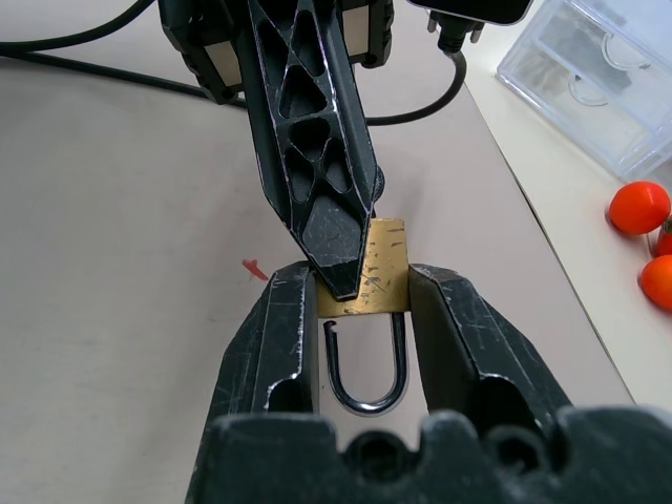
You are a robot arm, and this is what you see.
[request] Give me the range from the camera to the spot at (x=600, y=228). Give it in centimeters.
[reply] 32.2 cm.
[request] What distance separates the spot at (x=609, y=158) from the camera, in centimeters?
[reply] 36.6 cm.
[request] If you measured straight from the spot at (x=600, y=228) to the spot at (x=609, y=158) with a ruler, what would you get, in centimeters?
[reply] 8.6 cm.
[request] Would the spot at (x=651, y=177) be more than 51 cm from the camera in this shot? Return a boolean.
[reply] False
